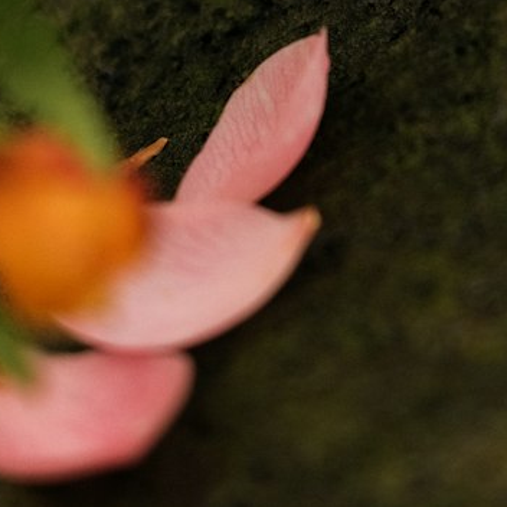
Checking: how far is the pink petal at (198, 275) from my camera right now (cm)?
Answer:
18 cm
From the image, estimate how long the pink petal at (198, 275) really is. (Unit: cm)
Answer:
2 cm
